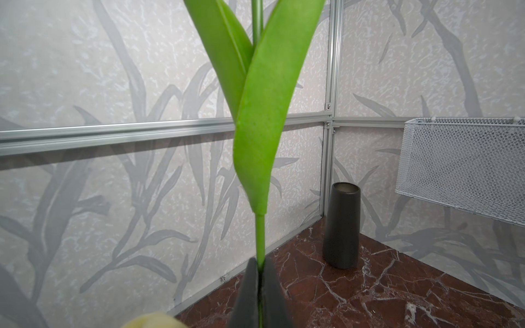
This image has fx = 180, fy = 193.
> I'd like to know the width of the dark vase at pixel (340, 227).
87 mm
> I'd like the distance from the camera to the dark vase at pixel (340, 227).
483 mm
